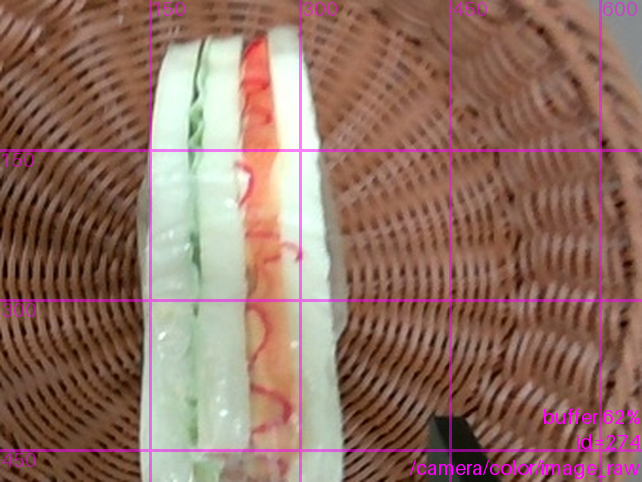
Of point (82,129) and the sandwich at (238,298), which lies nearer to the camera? The sandwich at (238,298)
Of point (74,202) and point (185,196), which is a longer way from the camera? Point (74,202)
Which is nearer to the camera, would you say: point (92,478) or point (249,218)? Point (249,218)
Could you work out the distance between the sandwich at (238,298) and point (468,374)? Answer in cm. 14cm
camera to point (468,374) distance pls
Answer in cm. 29cm
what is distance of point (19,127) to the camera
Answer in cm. 26cm
